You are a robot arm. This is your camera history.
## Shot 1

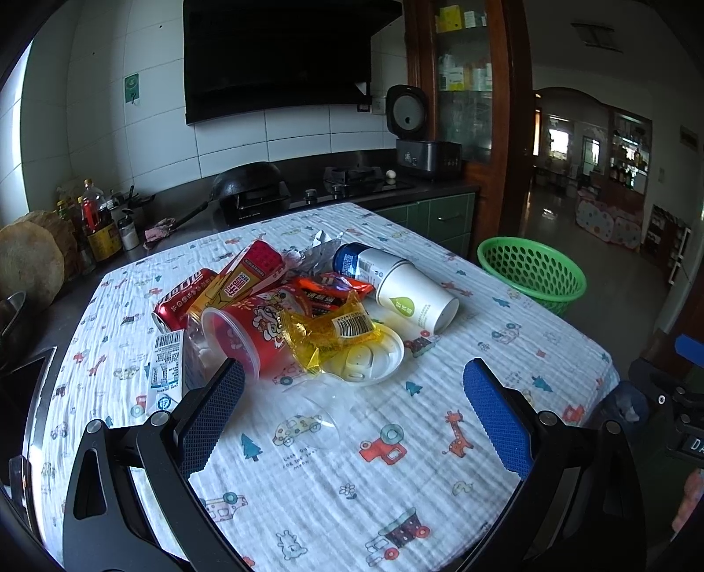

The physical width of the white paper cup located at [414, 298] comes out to 5cm.
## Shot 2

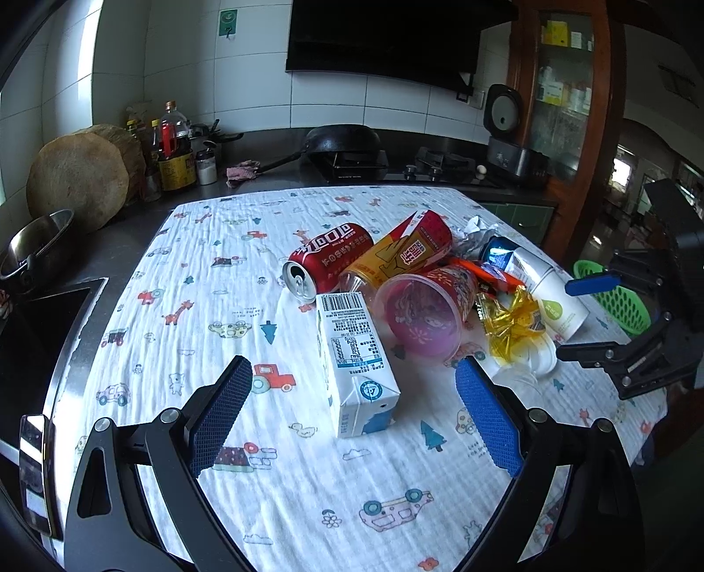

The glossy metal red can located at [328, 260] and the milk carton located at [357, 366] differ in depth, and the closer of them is the milk carton.
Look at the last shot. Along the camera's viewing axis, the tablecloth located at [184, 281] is 34cm out.
